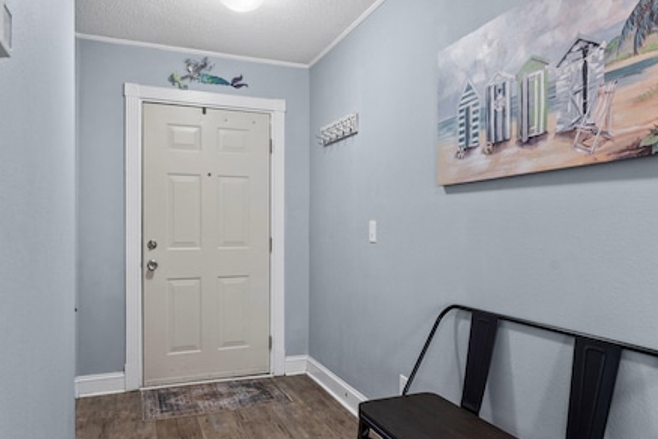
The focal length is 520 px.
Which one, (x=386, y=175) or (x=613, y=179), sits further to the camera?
(x=386, y=175)

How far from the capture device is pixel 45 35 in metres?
1.76

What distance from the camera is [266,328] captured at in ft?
13.2

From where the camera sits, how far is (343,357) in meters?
3.39

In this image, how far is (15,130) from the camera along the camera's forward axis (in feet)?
4.37

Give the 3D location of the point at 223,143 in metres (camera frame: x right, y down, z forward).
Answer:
(-0.77, -0.56, 3.91)

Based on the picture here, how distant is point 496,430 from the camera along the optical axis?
1.73 m

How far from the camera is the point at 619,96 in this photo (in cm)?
144

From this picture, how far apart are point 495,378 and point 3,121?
5.78 ft

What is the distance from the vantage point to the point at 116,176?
368cm

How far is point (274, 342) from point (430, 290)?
1.95 meters

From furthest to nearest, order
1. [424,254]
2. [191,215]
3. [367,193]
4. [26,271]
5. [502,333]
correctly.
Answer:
[191,215] → [367,193] → [424,254] → [502,333] → [26,271]

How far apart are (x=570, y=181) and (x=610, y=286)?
0.36 m

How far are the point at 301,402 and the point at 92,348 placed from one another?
4.85 feet

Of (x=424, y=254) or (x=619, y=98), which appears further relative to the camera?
(x=424, y=254)

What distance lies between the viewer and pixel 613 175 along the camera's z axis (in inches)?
58.6

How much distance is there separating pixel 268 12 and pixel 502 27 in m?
1.69

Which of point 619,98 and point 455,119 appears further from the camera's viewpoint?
point 455,119

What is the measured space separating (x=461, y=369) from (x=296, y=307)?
2093mm

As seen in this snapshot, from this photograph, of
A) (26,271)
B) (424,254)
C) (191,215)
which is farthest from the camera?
(191,215)

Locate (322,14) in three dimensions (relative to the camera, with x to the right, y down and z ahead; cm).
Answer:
(-3, -123, 319)

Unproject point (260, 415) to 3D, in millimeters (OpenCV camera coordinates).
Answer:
(-412, 1197, 3149)

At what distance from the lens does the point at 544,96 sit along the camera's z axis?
1.72m
